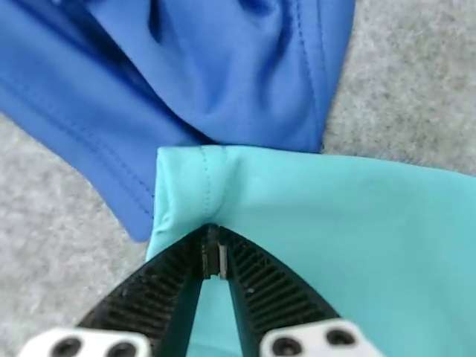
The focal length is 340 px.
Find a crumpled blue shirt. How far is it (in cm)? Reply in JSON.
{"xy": [224, 74], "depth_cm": 9.4}
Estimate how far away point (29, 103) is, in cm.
11.3
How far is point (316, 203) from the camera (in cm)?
12.5
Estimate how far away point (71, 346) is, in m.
0.072
